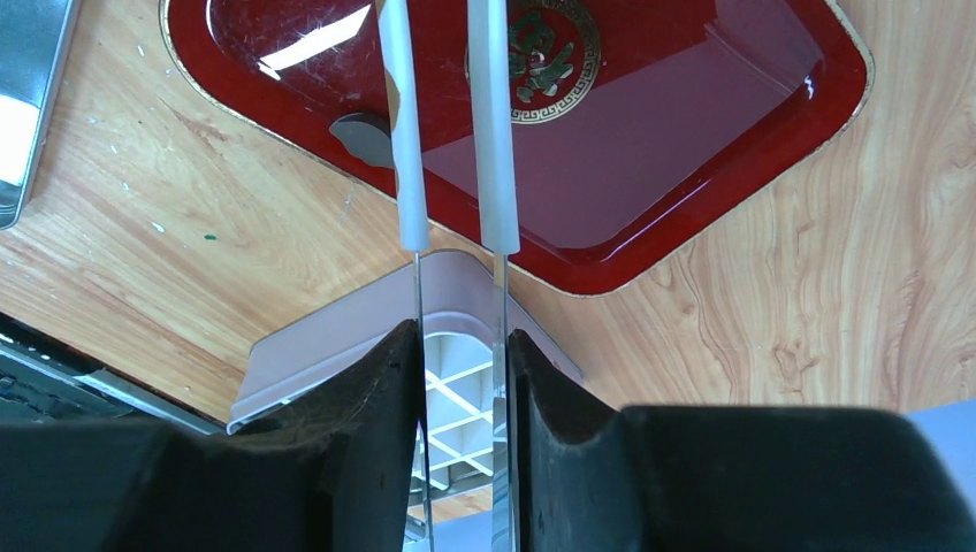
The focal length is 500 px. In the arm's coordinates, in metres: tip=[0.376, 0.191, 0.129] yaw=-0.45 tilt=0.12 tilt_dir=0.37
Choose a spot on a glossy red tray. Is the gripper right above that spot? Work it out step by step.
Glossy red tray: pixel (679, 94)
Spot straight below the gripper: (451, 145)
Error right in the picture ≈ 0.100 m
Error up in the picture ≈ 0.021 m
Picture right, in the arm's axes = (cos(yaw), sin(yaw)) = (cos(-0.45), sin(-0.45)) = (0.900, -0.435)
Picture up, in the arm's axes = (-sin(yaw), cos(yaw)) = (0.435, 0.900)
Move = error right × picture right + error up × picture up = 0.100 × (0.900, -0.435) + 0.021 × (0.435, 0.900) = (0.099, -0.025) m
New position = tip + move = (0.376, 0.191) + (0.099, -0.025) = (0.475, 0.166) m
Distance to move = √(0.099² + (-0.025)²) = 0.102 m
Lined up (within 0.02 m)? 0.102 ≥ 0.02, so no
